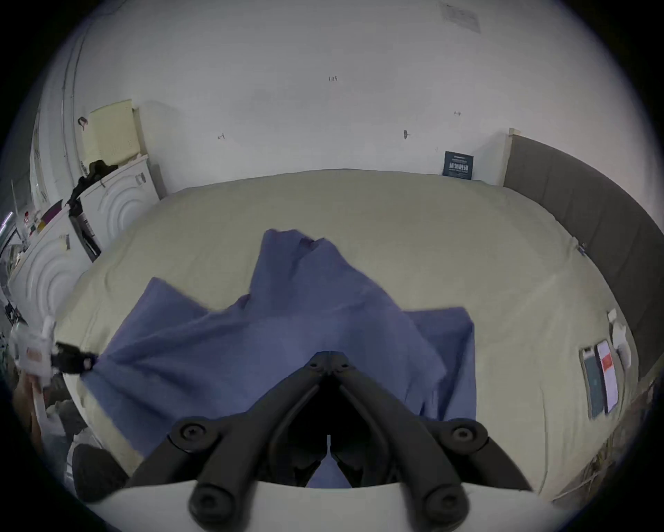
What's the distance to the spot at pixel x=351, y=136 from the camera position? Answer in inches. About 32.4 inches.
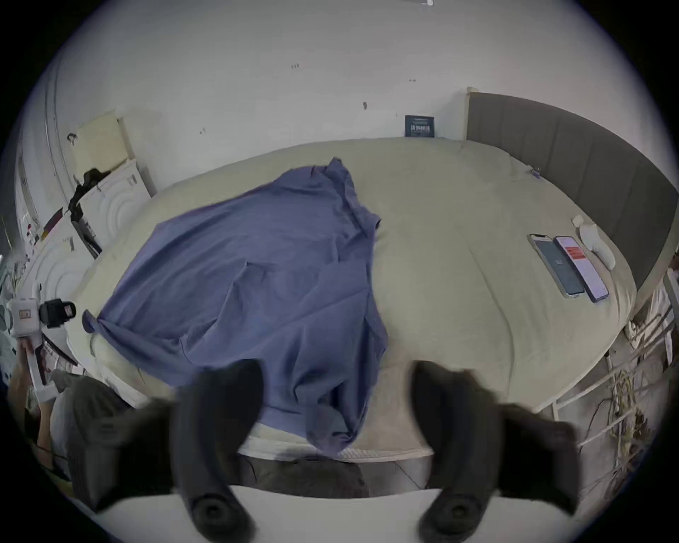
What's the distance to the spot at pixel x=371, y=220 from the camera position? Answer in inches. About 11.9 inches.
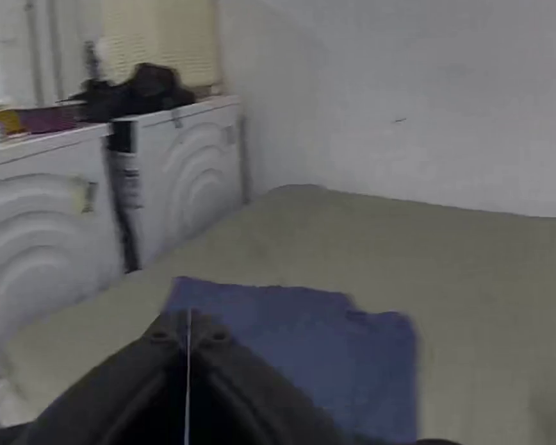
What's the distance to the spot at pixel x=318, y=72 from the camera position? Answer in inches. About 50.4 inches.
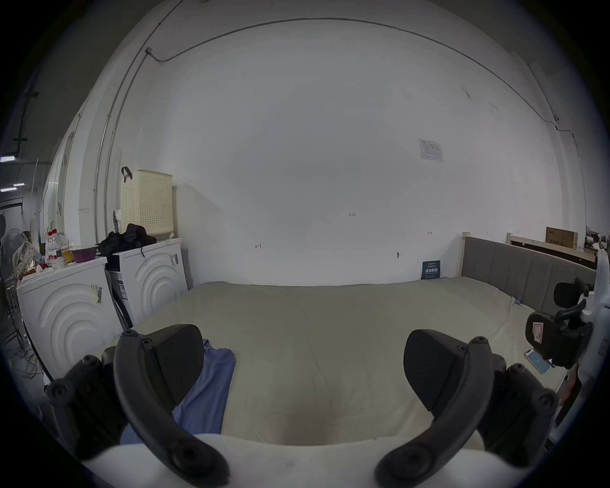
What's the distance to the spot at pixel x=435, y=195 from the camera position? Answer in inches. About 43.4 inches.
